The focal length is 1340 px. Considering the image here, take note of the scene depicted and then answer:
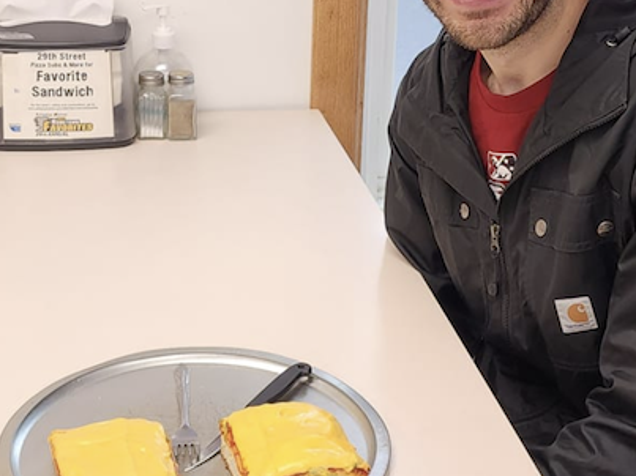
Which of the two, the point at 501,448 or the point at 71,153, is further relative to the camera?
the point at 71,153

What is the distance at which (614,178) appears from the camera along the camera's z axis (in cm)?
135

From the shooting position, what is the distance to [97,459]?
1.10 meters

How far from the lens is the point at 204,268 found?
1508 mm

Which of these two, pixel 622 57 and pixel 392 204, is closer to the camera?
pixel 622 57

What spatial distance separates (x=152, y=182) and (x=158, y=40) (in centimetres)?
29

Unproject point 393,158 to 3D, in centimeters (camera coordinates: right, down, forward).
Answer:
(9, -10, 166)

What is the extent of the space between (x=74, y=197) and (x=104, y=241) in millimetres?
146

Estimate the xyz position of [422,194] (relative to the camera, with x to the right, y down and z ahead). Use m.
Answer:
(0.12, -0.05, 1.60)

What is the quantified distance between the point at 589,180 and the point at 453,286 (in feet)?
1.05

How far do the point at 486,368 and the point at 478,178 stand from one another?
260 millimetres

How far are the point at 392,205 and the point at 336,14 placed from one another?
21.0 inches

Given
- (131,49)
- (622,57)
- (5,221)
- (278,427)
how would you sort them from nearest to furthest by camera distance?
(278,427) < (622,57) < (5,221) < (131,49)

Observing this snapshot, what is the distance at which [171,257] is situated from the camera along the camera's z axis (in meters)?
1.54

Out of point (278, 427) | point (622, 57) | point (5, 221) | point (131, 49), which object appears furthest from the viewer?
point (131, 49)

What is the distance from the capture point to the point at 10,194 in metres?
1.70

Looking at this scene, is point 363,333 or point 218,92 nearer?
point 363,333

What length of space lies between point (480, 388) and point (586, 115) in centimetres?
30

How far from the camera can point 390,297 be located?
1.47 metres

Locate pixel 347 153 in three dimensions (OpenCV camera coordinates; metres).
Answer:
(0.05, -0.14, 2.15)

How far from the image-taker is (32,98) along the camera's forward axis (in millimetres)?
1840

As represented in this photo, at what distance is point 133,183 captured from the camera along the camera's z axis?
5.74 feet

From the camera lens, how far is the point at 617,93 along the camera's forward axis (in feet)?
4.38
